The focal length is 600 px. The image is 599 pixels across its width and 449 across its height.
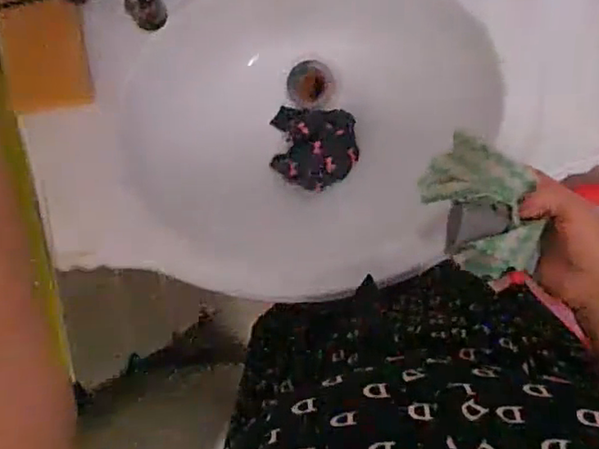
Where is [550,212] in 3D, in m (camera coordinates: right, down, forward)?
(0.192, -0.009, 0.444)

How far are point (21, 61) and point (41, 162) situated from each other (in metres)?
0.099

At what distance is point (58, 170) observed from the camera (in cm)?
61.3

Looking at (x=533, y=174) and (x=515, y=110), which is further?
(x=515, y=110)

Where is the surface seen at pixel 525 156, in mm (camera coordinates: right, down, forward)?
(221, -67, 568)

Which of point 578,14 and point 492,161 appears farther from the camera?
point 578,14

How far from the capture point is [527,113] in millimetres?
563

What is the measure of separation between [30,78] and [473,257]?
433 mm

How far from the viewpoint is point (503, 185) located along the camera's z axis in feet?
1.495

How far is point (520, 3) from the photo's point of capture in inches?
21.30

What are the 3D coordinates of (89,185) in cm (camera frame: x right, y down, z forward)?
(-21.7, -4.1, 63.3)

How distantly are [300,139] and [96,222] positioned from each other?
23.5 centimetres

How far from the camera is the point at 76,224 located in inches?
24.91

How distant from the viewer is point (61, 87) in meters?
0.591

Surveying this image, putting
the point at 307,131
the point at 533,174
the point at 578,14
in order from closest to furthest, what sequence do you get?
the point at 533,174
the point at 578,14
the point at 307,131

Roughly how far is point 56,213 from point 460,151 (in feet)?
1.336

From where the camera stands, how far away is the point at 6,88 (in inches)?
22.06

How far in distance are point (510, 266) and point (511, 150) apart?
168 mm

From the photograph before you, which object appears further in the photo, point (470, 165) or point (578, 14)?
point (578, 14)

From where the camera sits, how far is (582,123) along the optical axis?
55.5 centimetres

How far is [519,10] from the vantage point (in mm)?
543

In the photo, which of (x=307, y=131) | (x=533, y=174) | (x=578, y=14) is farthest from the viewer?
(x=307, y=131)

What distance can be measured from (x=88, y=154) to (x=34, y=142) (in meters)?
0.052
